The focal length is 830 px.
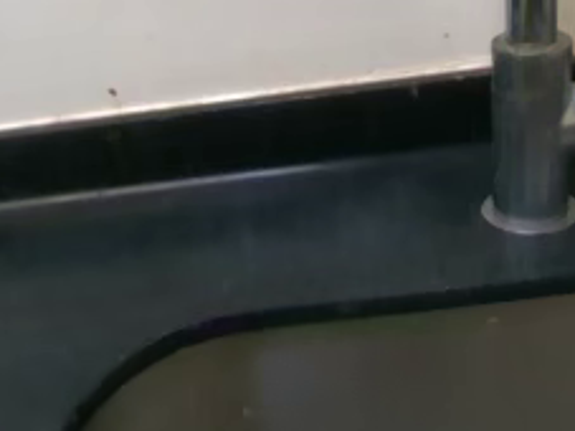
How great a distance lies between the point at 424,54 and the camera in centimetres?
50.2

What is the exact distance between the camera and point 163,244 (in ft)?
1.540

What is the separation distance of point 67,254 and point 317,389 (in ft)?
0.540

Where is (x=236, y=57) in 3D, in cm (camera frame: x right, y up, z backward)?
(-3.1, 9.7, -50.1)

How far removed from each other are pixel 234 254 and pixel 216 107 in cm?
10.3

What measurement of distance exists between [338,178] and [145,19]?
15.1 centimetres

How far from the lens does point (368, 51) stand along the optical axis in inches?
19.75

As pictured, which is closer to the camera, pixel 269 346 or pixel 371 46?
pixel 269 346

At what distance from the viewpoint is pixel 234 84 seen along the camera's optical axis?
0.510m

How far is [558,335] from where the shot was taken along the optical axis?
40.6 centimetres

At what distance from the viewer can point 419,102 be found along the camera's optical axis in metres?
0.500

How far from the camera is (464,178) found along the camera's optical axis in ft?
1.587

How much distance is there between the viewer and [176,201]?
1.666ft

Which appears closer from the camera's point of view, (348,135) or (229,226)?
(229,226)

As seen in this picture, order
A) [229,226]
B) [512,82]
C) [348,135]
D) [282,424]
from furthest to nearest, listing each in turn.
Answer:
[348,135] → [229,226] → [282,424] → [512,82]

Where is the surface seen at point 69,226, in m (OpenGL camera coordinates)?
(-0.133, -0.007, -0.502)

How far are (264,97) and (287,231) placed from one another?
9.2 cm

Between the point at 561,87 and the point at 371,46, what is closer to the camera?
the point at 561,87

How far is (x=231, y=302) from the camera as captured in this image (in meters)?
0.413

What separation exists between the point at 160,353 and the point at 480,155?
232 mm

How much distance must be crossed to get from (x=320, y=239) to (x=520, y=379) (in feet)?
0.400

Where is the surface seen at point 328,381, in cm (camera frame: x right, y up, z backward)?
(1.9, -8.1, -41.4)

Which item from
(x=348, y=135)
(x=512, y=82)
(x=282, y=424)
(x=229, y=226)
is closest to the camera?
(x=512, y=82)
